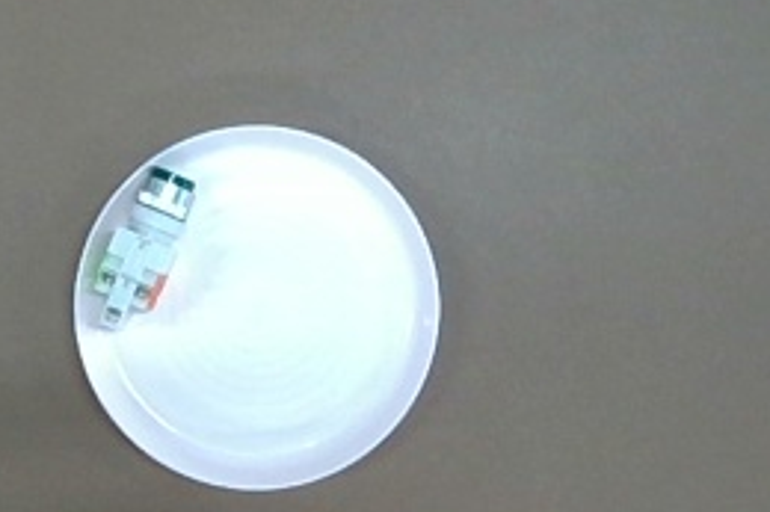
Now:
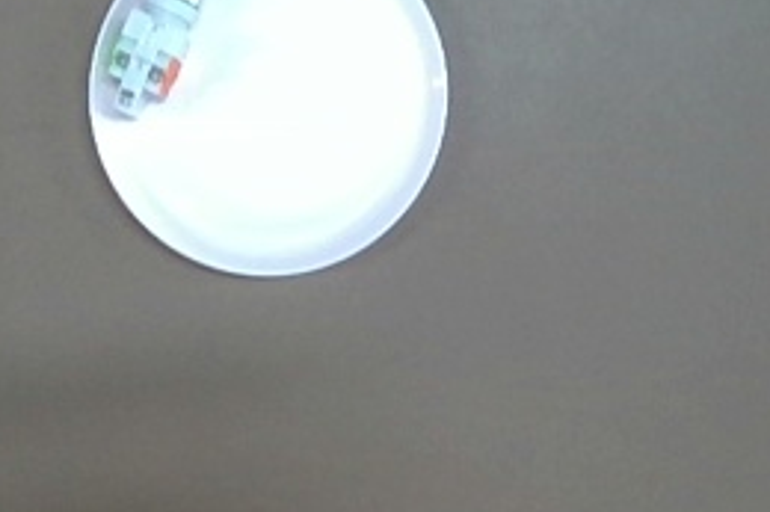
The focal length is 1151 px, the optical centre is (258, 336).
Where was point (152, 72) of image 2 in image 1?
[138, 290]
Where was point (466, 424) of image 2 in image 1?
out of view
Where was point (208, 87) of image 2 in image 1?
[196, 298]
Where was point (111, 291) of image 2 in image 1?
[97, 503]
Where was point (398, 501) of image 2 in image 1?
out of view
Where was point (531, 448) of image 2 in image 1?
out of view
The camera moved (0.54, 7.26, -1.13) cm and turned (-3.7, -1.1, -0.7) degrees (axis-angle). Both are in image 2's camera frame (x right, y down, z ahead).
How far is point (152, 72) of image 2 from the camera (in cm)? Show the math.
Match in image 1: (138, 290)
Lens distortion: small
Corrected for the turn = (138, 290) rotated by (3.7, 1.1, 0.7) degrees = (161, 214)
Shift in y = 214 - 72 = 142 px
Pixels from centre = 214 - 336 = -122 px
Depth = (focal length × move down - pixels from centre × move ahead) / shift = (1151 × 7.26 - (-122) × (-1.13)) / 142 = (8356.26 - 137.86) / 142 = 8218.4 / 142 = 57.9 cm
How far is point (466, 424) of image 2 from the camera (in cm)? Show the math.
Match in image 1: out of view, so can't triangulate
Depth ≈ 63.0 cm
